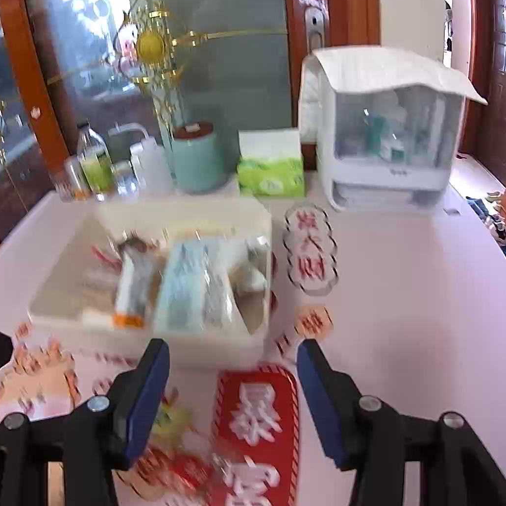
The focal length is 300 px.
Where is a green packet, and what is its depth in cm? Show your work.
Location: (281, 178)
Edges: (238, 178), (303, 177)
Apparent size = sqrt((303 - 238)^2 + (178 - 177)^2) = 65 px
Physical size ≈ 12.7 cm
Distance from the camera = focal length * physical size / apparent size = 300 * 12.7 / 65 = 58.6 cm
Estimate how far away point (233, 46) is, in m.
0.51
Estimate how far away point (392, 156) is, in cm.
43.1
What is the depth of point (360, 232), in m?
0.49
